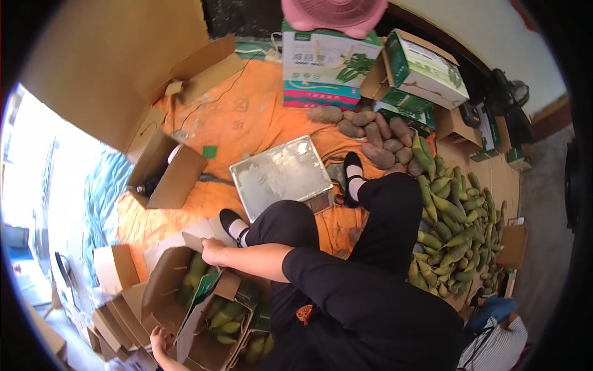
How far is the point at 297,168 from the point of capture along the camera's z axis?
2.324 ft

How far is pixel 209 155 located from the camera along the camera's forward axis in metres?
0.794

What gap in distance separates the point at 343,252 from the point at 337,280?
59.6 cm

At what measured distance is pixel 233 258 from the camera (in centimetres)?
35.4

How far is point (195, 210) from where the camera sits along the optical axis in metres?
0.756

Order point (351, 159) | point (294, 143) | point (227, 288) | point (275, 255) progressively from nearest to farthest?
point (275, 255)
point (227, 288)
point (294, 143)
point (351, 159)

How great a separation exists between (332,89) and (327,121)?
145 mm

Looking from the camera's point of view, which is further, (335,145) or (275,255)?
(335,145)

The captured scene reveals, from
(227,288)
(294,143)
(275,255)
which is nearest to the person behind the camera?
(275,255)

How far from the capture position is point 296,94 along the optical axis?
758 mm

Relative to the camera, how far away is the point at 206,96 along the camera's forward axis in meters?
0.865

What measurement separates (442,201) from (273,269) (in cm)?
86.0

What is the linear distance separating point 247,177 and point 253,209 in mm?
121

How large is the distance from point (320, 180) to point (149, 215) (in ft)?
2.746

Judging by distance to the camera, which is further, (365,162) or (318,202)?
(365,162)

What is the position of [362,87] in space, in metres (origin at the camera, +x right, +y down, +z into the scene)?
(0.326, -0.442, 0.744)

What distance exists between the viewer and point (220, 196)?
2.488ft

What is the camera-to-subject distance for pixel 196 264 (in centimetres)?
57.1

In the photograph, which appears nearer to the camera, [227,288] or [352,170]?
[227,288]

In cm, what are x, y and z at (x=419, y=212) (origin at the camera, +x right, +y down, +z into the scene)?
(29.6, 6.5, 36.3)

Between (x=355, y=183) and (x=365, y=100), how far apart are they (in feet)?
1.511

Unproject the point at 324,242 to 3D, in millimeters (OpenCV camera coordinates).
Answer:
(139, 245, 764)

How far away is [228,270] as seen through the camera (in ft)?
1.794
